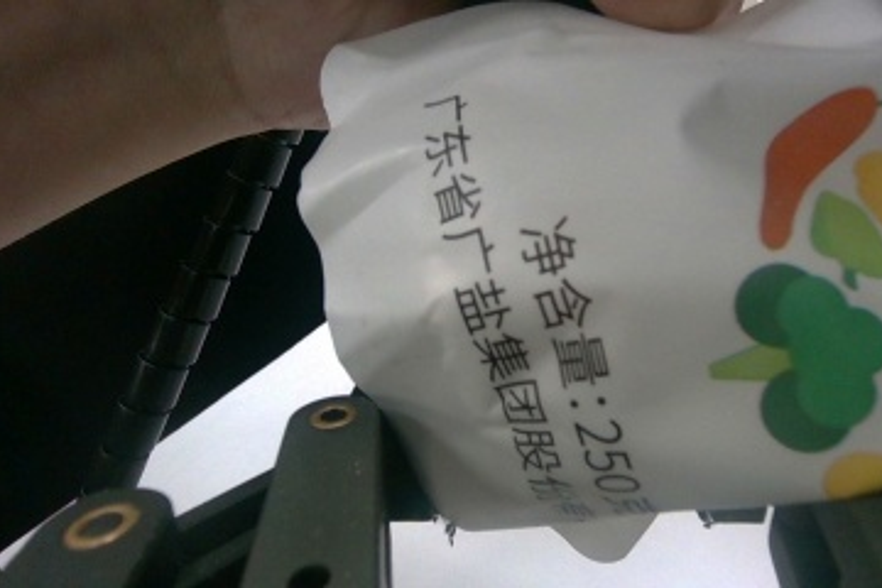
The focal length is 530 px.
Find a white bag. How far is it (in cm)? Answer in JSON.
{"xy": [625, 282], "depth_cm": 6.3}
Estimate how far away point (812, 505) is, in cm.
6.4
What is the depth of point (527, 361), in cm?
6.7
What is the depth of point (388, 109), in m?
0.075
